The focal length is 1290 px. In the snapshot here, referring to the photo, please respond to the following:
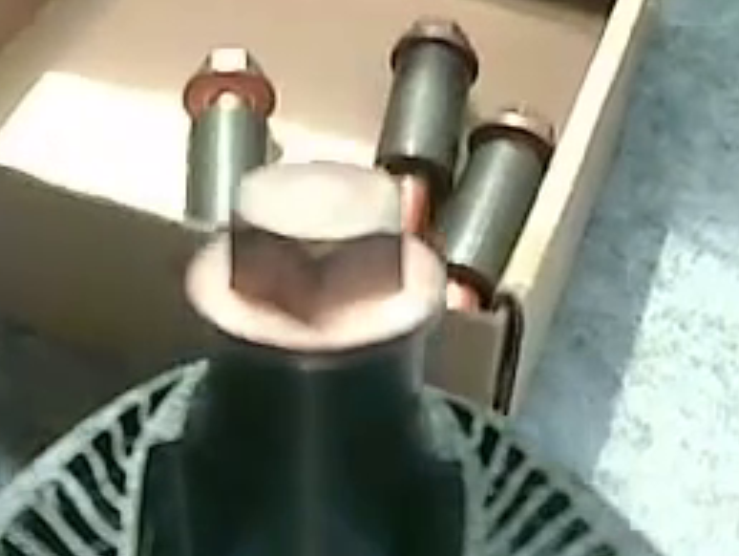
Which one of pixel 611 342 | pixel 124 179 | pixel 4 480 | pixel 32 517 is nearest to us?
pixel 32 517

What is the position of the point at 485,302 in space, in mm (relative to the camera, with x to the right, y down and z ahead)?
(23, 5, 257)

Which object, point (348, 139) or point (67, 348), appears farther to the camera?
point (348, 139)

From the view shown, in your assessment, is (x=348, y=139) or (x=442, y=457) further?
(x=348, y=139)

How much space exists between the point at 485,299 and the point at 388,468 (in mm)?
148

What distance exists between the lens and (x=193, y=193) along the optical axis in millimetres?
266

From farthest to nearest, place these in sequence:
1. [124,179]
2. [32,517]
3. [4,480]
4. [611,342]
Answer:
[124,179], [611,342], [4,480], [32,517]

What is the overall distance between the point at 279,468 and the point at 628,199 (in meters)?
0.196

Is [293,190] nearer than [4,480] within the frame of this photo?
Yes

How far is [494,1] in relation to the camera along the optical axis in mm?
330

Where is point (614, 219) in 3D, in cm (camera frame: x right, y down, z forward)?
(5.4, -1.3, 28.6)

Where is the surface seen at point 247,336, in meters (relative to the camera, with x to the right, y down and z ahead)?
(-0.010, 0.005, 0.103)

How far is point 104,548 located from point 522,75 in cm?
23.1

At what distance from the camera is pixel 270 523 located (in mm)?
112

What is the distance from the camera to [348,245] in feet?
0.337

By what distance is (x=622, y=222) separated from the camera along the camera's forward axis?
286 millimetres

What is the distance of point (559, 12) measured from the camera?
1.075 feet

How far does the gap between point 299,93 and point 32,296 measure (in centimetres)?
8.7

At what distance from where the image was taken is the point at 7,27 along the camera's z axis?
12.24 inches

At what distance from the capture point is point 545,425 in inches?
9.91

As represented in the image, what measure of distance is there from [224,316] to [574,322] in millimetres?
171

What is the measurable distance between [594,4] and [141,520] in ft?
0.835

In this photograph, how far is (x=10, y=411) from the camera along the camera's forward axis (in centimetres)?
25.2
